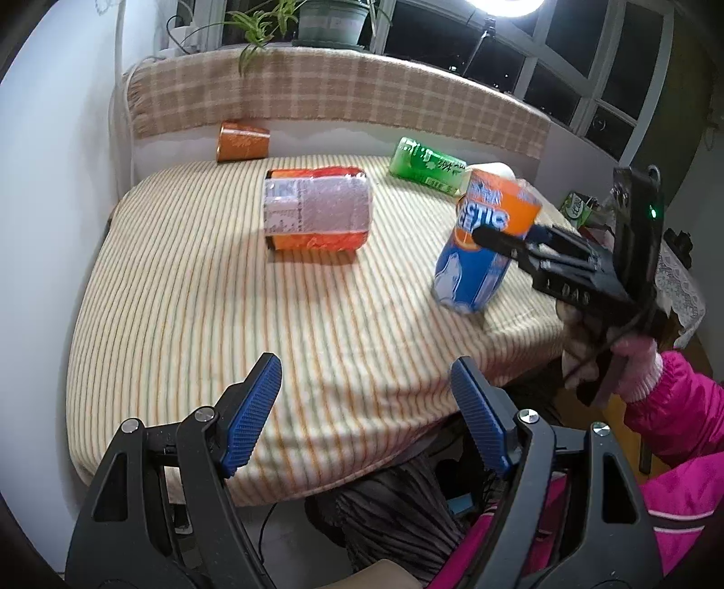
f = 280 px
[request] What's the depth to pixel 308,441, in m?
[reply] From the lens, pixel 308,441 is about 0.163 m away.
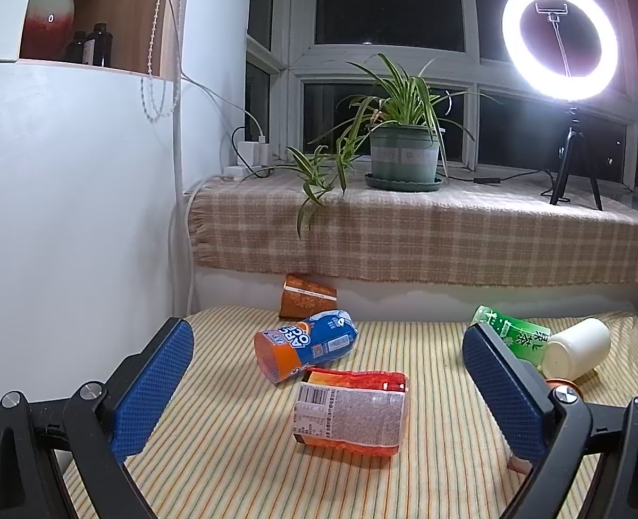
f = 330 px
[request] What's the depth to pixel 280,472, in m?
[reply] From the lens, pixel 280,472 is about 0.256 m away.
